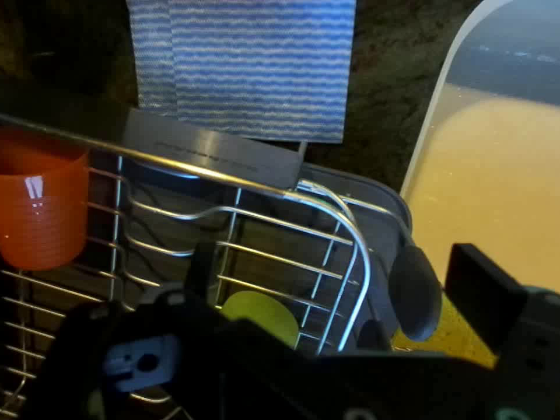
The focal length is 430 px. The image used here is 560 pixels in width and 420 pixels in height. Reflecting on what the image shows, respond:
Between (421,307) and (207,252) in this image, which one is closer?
(207,252)

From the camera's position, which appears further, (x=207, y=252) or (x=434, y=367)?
(x=207, y=252)

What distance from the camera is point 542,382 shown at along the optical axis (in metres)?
0.082

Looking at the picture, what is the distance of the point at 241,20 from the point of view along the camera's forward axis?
29.3cm

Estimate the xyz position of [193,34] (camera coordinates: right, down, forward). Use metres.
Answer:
(-0.061, -0.125, 0.301)

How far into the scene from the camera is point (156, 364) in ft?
0.371

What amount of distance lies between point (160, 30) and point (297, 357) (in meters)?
0.283

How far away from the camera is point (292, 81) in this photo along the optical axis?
30.8cm

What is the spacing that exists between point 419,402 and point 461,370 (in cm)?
1.6

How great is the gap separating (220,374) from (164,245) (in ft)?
0.851

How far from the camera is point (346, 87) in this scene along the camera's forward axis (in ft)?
1.016

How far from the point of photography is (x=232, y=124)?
0.325 m

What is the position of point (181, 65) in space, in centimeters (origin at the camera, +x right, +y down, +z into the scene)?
(-7.3, -10.7, 31.1)

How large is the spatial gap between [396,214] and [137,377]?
0.205m

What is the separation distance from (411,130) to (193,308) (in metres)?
0.261

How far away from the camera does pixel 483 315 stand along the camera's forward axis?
0.458ft

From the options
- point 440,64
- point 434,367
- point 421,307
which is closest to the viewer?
point 434,367

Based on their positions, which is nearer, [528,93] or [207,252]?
[207,252]

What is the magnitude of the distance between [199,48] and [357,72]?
114mm

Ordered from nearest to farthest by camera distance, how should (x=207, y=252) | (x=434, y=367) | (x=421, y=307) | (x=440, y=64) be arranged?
1. (x=434, y=367)
2. (x=207, y=252)
3. (x=421, y=307)
4. (x=440, y=64)

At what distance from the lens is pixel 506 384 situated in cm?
7.9

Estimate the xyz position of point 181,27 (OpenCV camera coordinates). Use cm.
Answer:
(-7.0, -12.9, 30.0)

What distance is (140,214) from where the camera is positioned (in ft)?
1.074
